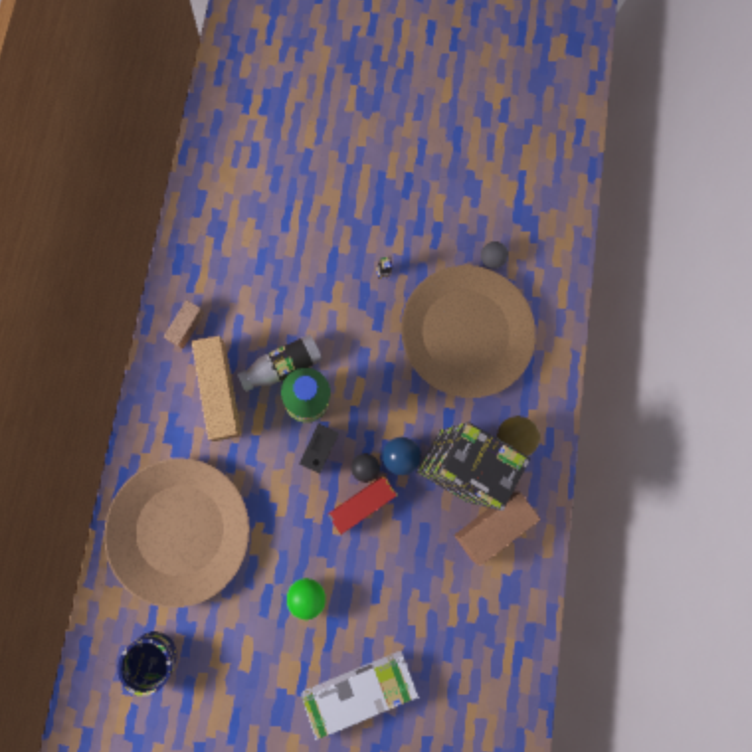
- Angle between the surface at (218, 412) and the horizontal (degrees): 0
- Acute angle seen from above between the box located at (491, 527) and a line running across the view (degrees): 36
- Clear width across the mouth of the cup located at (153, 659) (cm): 6.3
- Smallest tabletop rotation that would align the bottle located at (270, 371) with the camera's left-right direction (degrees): 27
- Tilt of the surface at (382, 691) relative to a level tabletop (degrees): 0
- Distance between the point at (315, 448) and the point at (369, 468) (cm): 8.3
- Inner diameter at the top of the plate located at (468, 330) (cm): 20.8
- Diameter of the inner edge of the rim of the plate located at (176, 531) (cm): 20.3
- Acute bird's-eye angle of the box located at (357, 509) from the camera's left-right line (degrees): 34
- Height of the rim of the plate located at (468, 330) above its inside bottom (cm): 1.6
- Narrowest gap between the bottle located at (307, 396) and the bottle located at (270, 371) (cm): 0.9
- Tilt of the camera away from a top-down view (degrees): 9
